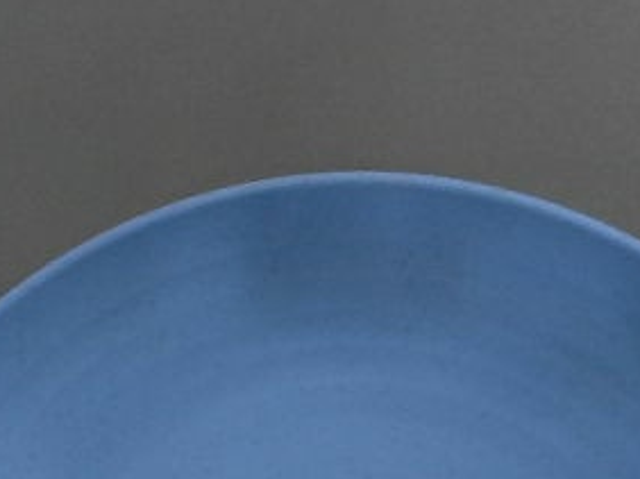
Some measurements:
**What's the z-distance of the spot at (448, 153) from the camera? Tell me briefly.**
Roughly 24.4 centimeters from the viewpoint.

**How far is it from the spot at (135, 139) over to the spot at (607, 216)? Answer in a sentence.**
I'd say 11.4 centimeters.

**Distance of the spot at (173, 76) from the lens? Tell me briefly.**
Somewhere near 26.2 centimeters.

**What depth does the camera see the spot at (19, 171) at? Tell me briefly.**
About 26.2 centimeters.

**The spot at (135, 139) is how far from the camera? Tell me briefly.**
Roughly 25.9 centimeters from the viewpoint.

